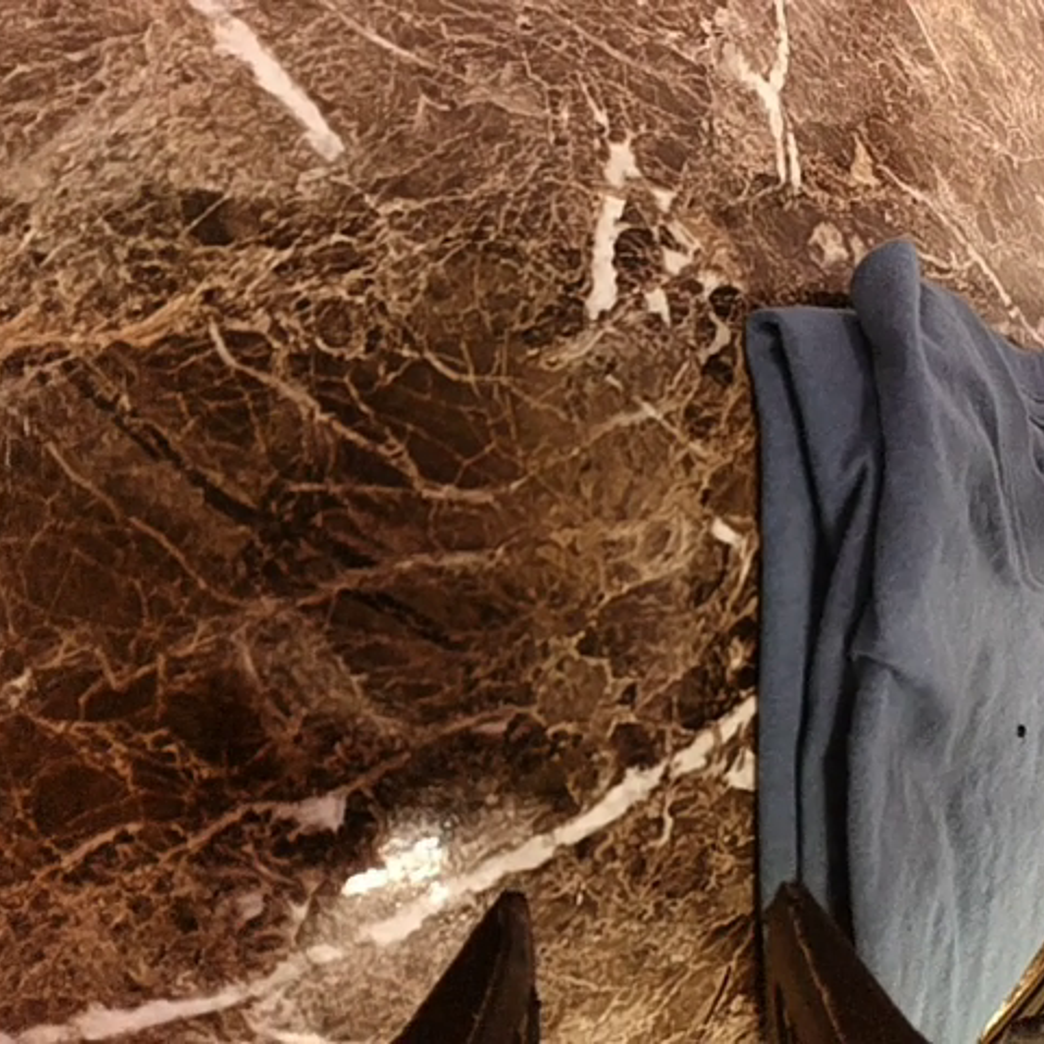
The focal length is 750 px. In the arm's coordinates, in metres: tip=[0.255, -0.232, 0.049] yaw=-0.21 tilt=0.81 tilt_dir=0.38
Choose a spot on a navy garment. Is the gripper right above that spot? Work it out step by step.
Navy garment: at (947, 516)
Where the gripper would land: (508, 834)
Gap right in the image ≈ 0.086 m
Gap up in the image ≈ 0.054 m
Image right, in the arm's axes = (cos(yaw), sin(yaw)) = (cos(-0.21), sin(-0.21)) = (0.978, -0.208)
Image up, in the arm's axes = (-sin(yaw), cos(yaw)) = (0.208, 0.978)
Move = gap right × image right + gap up × image up = 0.086 × (0.978, -0.208) + 0.054 × (0.208, 0.978) = (0.095, 0.035) m
Target = tip + move = (0.255, -0.232) + (0.095, 0.035) = (0.350, -0.197) m
Length of the move = √(0.095² + 0.035²) = 0.101 m
Lined up (within 0.02 m)? 0.101 ≥ 0.02, so no
